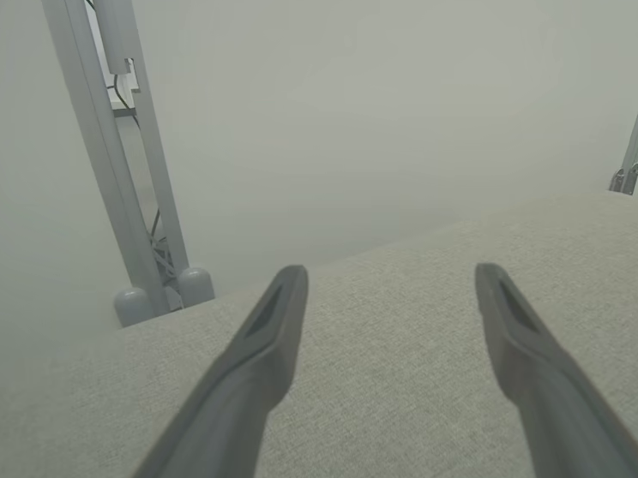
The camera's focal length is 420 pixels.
> Which one is more distant from the lens: point x=46, y=202 or point x=189, y=343?
point x=46, y=202
> Distance of point x=593, y=410 from the lens in cm? Number only.
5.7
> Where along the depth axis is point x=90, y=59, counting from the camera in cm? Number only.
45.9
> Nearer to camera: point x=198, y=419, or point x=144, y=328?
point x=198, y=419
> From this vantage point, how far off is point x=319, y=220 in cm? Number only.
64.9
> In three-dimensional space, how far apart are point x=144, y=328 and point x=189, y=343 in cm? Number only.
5.1
